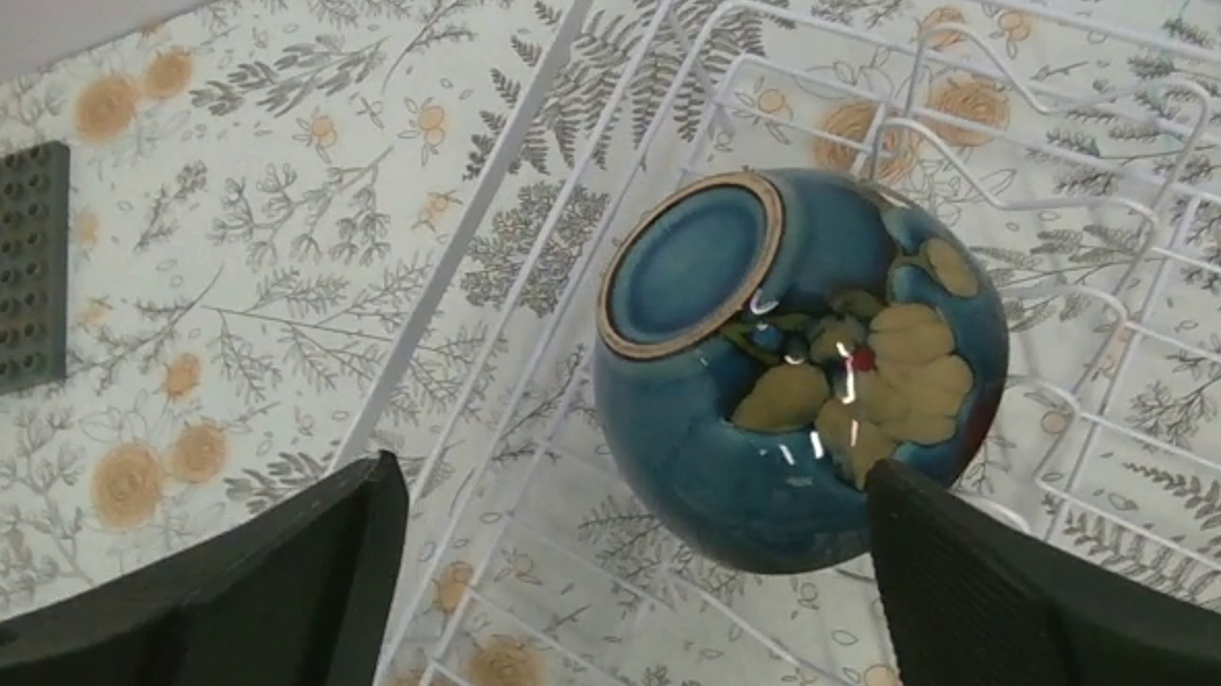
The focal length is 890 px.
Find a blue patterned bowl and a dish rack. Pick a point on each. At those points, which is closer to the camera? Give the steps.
Blue patterned bowl: pixel (800, 310), depth ≈ 21.5 cm
Dish rack: pixel (1219, 207), depth ≈ 31.3 cm
Depths: 21.5 < 31.3
Closer: blue patterned bowl
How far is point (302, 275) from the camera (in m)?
0.407
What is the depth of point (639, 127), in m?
0.380
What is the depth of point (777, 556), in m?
0.234
